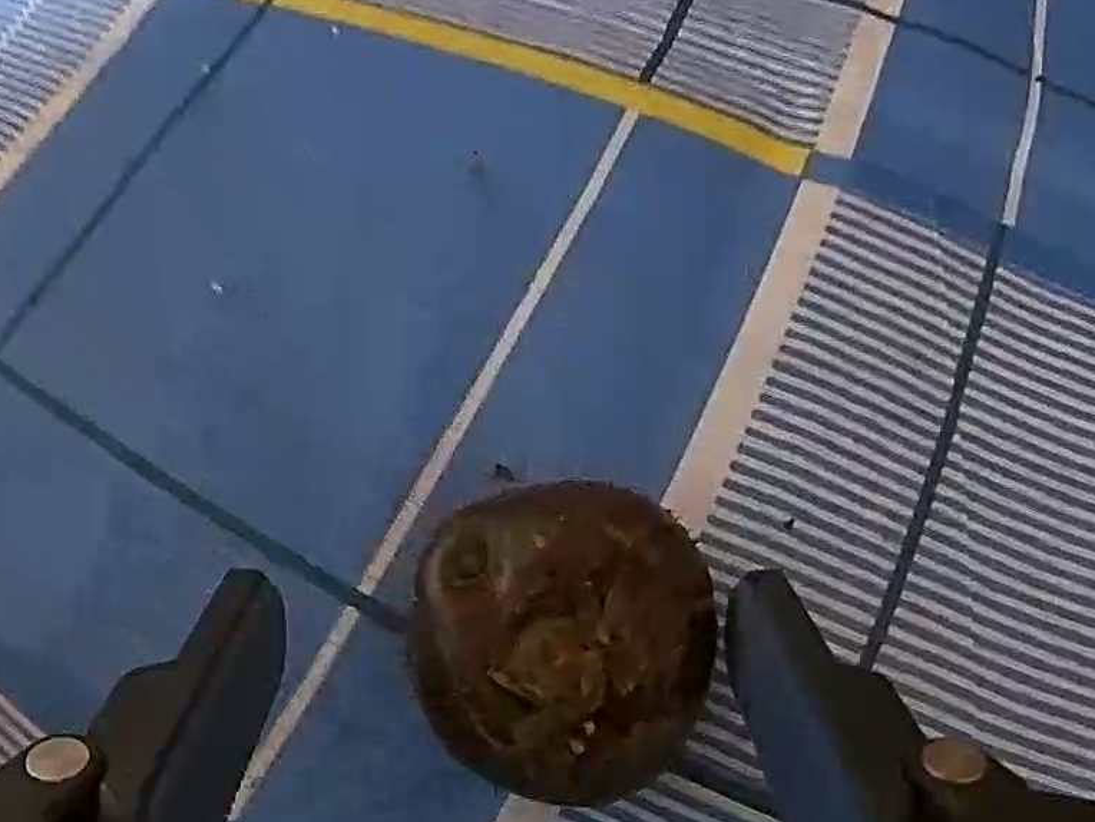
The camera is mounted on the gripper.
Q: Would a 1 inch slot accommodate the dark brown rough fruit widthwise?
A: no
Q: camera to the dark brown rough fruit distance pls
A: 4.3 inches, roughly.
